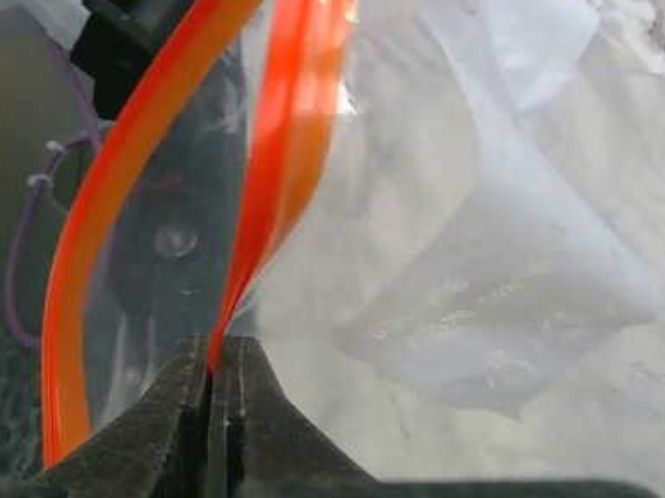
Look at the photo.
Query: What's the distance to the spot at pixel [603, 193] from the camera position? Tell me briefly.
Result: Approximately 477 mm.
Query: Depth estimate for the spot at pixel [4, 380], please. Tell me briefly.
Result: Estimated at 453 mm.
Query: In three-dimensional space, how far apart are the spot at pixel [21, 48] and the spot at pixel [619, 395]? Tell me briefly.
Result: Straight line: 571 mm.
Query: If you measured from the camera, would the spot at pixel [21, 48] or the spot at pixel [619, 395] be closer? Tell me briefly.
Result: The spot at pixel [619, 395] is in front.
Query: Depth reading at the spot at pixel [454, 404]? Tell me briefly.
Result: 405 mm, roughly.
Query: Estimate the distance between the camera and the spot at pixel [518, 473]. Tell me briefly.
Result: Estimated at 383 mm.
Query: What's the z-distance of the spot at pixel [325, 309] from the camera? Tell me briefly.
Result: I'd estimate 455 mm.
